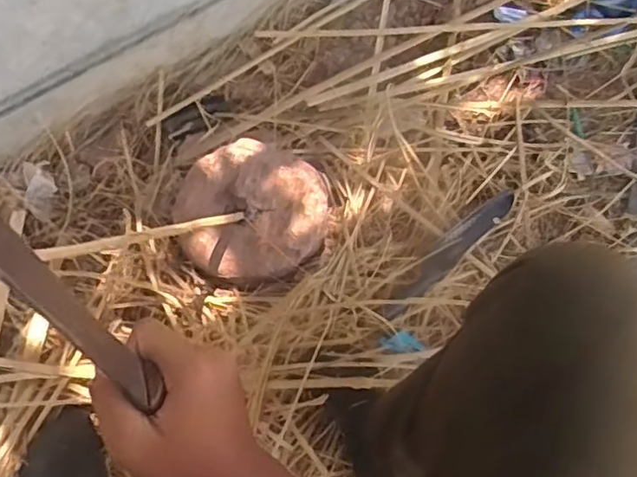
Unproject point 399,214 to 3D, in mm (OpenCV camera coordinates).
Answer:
(128, -37, 933)

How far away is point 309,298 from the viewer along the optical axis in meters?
0.856

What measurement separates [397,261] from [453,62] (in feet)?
1.327

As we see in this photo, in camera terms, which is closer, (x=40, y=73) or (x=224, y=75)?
(x=40, y=73)

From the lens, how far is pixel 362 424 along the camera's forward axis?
0.714m

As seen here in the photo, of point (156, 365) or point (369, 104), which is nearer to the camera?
point (156, 365)

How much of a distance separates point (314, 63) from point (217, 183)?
347 mm

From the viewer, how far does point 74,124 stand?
1036 millimetres

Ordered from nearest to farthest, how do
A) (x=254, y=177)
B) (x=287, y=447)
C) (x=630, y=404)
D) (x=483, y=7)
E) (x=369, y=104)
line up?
(x=630, y=404) < (x=287, y=447) < (x=254, y=177) < (x=369, y=104) < (x=483, y=7)

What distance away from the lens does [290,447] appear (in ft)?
2.561

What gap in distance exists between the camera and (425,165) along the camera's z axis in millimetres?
971

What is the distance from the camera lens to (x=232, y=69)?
1.090 metres

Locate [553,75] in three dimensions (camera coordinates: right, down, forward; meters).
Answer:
(0.415, -0.287, 1.043)

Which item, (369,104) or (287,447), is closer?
(287,447)

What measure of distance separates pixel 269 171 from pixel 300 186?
0.170 ft

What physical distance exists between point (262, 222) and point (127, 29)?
15.17 inches

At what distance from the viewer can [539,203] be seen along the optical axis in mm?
927

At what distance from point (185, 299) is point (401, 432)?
1.224 feet

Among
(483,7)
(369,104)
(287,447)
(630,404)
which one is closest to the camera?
(630,404)

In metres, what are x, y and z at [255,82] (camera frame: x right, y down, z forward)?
(-0.107, -0.270, 1.071)

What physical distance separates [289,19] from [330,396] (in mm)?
700

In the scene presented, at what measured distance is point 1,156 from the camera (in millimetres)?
996

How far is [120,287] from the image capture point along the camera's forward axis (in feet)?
2.916
